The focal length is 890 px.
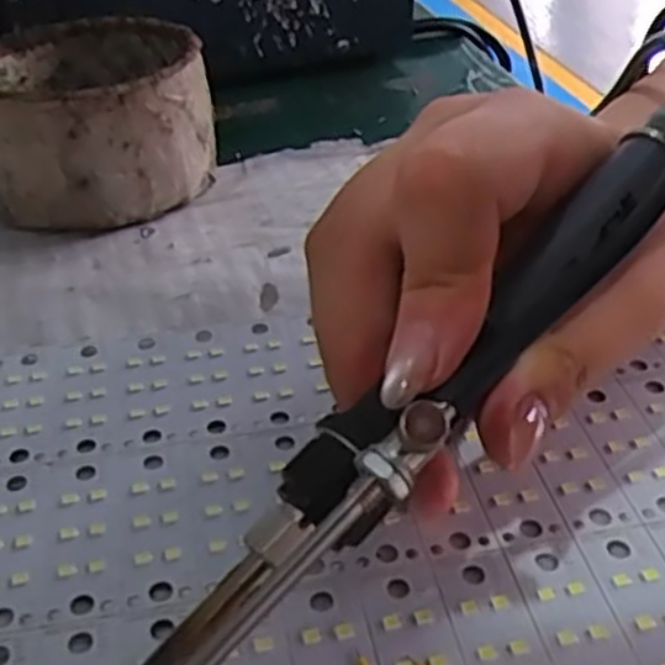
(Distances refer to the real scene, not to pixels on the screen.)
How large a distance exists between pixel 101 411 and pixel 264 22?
0.223m

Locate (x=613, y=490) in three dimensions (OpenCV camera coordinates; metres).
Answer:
(0.064, 0.036, 0.205)

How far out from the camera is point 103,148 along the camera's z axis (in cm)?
28.3

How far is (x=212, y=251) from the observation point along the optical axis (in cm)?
28.4

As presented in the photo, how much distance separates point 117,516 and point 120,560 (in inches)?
0.51

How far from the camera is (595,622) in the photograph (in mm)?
178

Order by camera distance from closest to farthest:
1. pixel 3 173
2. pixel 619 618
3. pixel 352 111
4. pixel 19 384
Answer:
pixel 619 618, pixel 19 384, pixel 3 173, pixel 352 111

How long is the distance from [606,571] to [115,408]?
12.3cm

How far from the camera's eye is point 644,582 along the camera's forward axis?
7.29 inches

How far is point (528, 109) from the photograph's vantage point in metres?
0.187

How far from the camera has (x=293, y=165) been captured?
1.103 feet

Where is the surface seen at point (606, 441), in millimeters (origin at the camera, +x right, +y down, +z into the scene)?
(66, 26, 217)

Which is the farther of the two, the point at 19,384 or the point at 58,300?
the point at 58,300

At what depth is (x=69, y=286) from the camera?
0.887ft

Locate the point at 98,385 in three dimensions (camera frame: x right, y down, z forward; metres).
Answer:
(-0.062, 0.014, 0.235)

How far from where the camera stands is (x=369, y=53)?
1.351ft

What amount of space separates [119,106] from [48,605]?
160mm

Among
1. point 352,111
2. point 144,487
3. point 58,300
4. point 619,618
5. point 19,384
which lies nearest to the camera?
point 619,618

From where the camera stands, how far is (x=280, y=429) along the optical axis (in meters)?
0.222

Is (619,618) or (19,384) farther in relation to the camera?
(19,384)

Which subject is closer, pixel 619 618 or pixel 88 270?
pixel 619 618

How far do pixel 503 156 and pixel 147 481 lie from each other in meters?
0.110

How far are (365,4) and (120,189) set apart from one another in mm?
167
